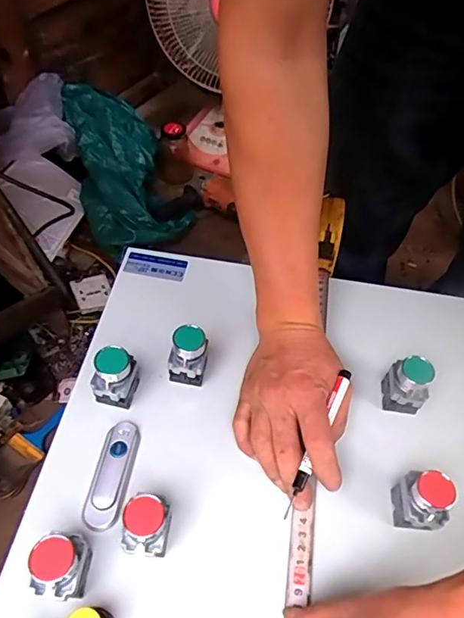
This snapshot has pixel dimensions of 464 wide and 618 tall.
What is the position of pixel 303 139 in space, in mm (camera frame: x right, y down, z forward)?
(56, -131, 381)

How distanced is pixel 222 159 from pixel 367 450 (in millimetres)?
1110

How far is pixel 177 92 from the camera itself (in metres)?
1.600

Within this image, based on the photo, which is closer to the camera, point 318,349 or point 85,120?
point 318,349

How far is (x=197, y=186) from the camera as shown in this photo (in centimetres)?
122.4

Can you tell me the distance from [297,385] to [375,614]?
0.529 feet

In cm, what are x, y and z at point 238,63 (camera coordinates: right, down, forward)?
(0.5, -17.0, 34.4)

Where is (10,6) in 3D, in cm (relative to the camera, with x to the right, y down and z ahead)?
(-47.3, -64.5, 106.9)

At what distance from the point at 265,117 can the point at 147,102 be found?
132.1 centimetres

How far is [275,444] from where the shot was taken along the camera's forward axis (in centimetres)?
37.3

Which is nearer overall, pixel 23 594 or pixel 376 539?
pixel 23 594

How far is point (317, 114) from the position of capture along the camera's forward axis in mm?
382

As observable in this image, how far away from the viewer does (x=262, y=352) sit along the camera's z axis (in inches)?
17.17

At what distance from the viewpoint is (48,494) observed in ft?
1.230

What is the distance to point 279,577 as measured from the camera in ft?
1.159

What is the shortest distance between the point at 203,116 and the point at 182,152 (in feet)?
0.681

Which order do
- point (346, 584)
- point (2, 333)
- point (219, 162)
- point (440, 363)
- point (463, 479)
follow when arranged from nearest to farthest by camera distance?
point (346, 584), point (463, 479), point (440, 363), point (2, 333), point (219, 162)

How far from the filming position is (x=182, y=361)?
418mm

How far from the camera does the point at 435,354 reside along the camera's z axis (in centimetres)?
49.4

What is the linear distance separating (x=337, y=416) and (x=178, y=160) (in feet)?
3.543

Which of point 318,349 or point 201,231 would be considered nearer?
point 318,349

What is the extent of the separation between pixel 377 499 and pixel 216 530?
0.442ft

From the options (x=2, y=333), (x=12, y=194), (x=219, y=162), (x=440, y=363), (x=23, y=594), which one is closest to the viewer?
(x=23, y=594)
